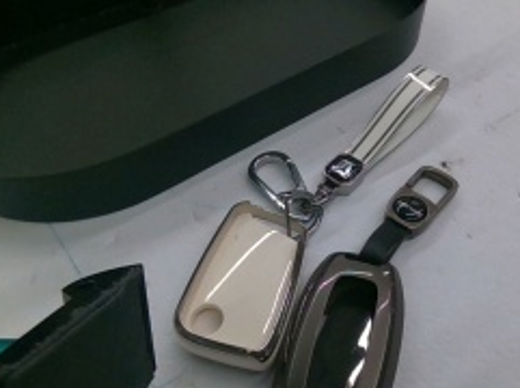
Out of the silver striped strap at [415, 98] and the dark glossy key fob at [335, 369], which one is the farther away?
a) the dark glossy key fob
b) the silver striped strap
b
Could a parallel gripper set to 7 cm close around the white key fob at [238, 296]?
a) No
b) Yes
b
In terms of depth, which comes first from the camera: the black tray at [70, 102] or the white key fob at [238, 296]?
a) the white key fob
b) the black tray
a
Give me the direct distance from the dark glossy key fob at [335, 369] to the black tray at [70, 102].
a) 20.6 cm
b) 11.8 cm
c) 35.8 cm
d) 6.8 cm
a
